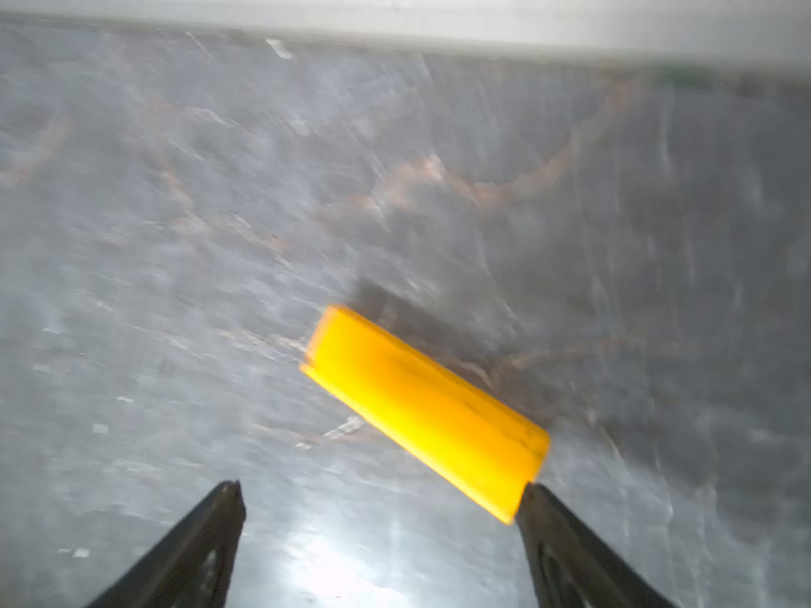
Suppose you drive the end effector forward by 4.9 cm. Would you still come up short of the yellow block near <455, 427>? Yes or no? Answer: no
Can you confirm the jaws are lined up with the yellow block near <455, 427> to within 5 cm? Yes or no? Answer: yes
